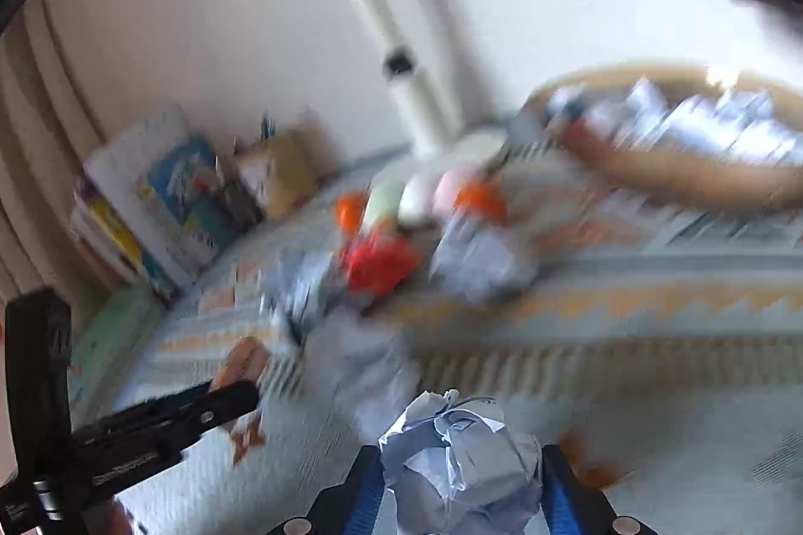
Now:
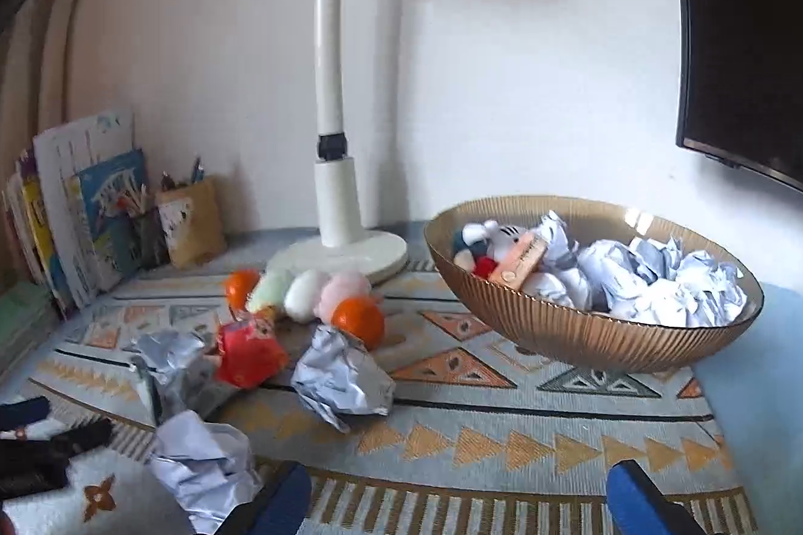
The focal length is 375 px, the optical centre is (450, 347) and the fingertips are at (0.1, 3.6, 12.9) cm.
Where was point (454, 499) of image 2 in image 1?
[616, 351]
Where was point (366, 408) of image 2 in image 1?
[514, 278]
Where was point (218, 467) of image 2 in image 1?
[379, 359]
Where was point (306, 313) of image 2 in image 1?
[423, 217]
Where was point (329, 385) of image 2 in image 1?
[474, 260]
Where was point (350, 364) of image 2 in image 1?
[490, 239]
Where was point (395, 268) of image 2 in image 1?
[499, 158]
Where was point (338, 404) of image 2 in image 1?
[487, 276]
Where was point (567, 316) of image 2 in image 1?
[684, 163]
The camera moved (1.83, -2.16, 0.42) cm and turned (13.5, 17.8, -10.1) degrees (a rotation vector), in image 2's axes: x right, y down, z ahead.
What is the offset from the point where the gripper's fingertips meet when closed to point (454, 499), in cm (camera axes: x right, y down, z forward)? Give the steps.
Same point in image 1: (616, 351)
Lens distortion: too large to triangulate
Estimated depth ~ 16.5 cm
Right of the camera ~ 0.2 cm
Down from the camera ~ 7.1 cm
From the fingertips = (right, down, depth) - fingertips = (0.2, 7.1, 16.5) - (0.1, 3.6, 12.9) = (0.1, 3.5, 3.6) cm
If I closed now, would that point be between the fingertips? no
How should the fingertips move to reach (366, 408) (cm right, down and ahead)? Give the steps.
Same point in image 1: (514, 278)
Lens distortion: too large to triangulate
Estimated depth ~ 19.3 cm
Right of the camera ~ -4.4 cm
Down from the camera ~ 3.3 cm
From the fingertips = (right, down, depth) - fingertips = (-4.4, 3.3, 19.3) - (0.1, 3.6, 12.9) = (-4.5, -0.3, 6.4) cm
If I closed now, would that point be between the fingertips? no
